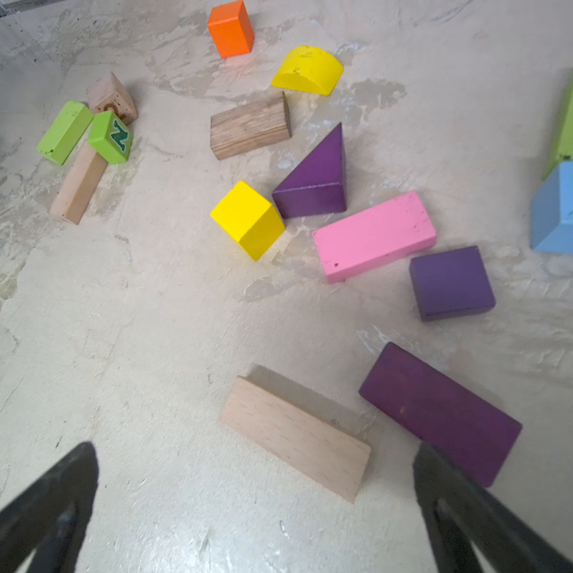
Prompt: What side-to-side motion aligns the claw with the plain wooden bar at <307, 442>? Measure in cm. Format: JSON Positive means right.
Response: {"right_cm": 2.4}

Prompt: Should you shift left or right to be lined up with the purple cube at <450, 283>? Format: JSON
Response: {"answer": "right"}

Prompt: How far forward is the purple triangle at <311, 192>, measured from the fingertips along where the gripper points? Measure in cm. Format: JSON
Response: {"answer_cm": 13.2}

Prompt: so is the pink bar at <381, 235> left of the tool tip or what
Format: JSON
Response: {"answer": false}

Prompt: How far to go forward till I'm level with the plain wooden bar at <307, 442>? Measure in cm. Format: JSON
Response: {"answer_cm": 4.8}

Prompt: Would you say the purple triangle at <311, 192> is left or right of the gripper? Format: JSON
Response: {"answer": "right"}

